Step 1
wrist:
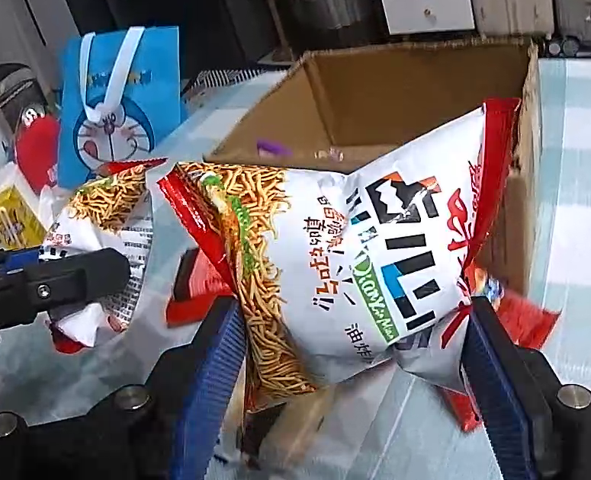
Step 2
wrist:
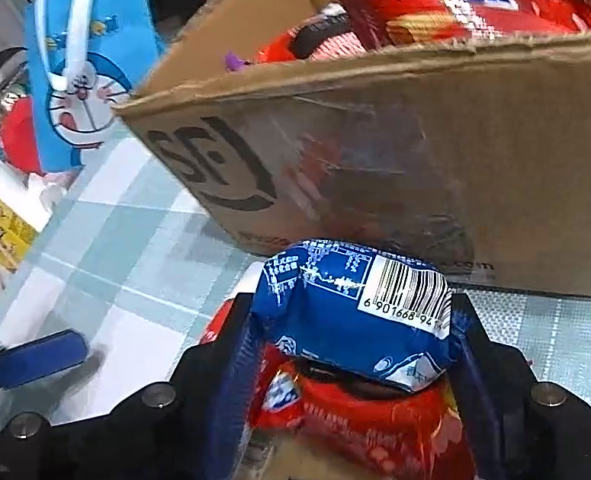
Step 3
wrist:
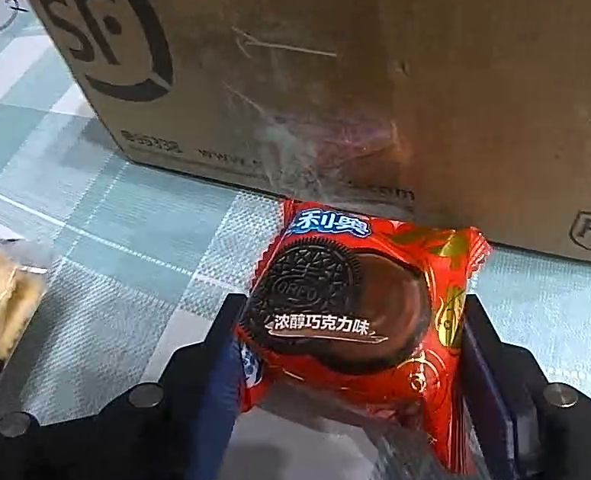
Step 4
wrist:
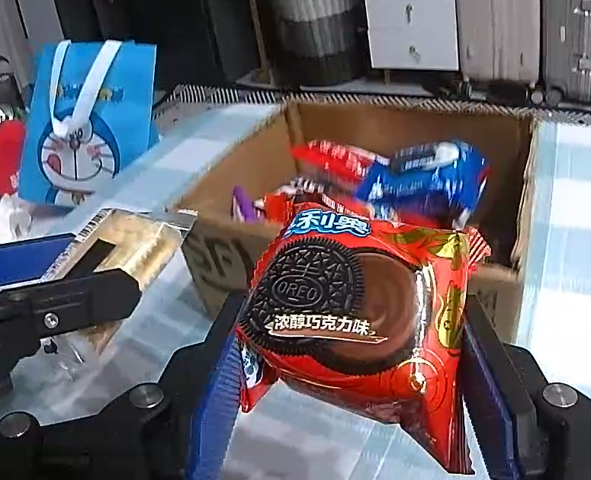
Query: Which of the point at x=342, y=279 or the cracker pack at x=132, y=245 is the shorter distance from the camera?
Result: The point at x=342, y=279, it seems.
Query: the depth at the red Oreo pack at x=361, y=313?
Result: The camera is 4.0 inches from the red Oreo pack at x=361, y=313.
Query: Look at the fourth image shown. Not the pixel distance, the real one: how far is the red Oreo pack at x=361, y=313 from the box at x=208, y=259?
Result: They're about 8.8 inches apart.
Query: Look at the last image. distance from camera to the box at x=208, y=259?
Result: I'd say 12.3 inches.
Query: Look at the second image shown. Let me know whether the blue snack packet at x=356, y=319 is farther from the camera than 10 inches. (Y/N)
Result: N
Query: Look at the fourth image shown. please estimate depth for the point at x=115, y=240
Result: 8.9 inches from the camera.
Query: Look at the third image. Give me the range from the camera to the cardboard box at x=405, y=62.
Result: 3.9 inches from the camera.
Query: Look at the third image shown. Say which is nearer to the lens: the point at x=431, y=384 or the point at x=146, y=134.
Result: The point at x=431, y=384, I think.
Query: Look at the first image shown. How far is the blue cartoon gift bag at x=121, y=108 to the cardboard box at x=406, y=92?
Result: It comes to 19.8 inches.
